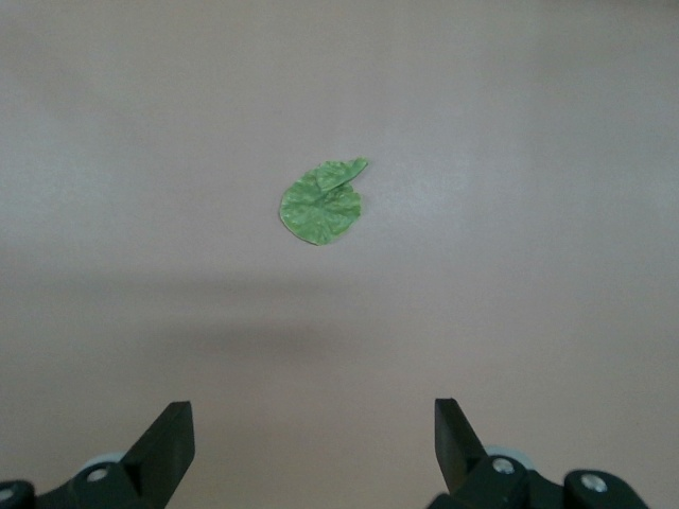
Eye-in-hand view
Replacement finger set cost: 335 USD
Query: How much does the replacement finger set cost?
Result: The replacement finger set costs 335 USD.
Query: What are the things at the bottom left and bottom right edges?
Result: Black gripper fingers
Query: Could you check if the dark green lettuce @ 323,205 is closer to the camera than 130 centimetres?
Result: Yes
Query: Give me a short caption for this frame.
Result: Gripper above a nearly bare surface
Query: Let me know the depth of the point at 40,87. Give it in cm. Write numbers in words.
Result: Fifty-nine centimetres
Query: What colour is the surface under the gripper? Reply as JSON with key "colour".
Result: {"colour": "beige-grey"}
